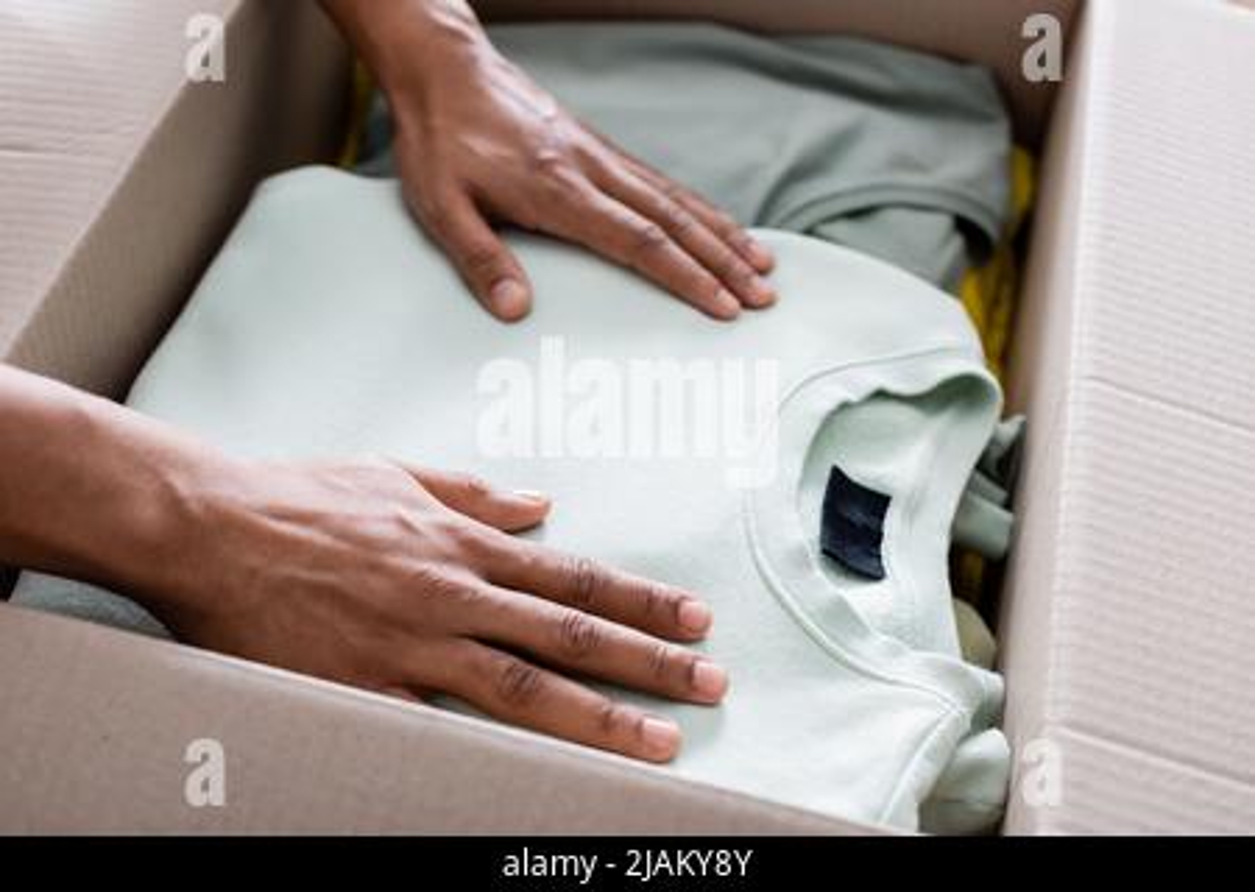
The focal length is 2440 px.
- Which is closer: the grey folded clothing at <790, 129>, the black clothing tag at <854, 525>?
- Should be the black clothing tag.
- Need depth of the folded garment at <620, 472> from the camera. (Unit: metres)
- The camera is 0.915 m from the folded garment at <620, 472>.
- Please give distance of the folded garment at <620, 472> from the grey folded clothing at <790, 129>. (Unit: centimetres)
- I'd say 25.9 cm.
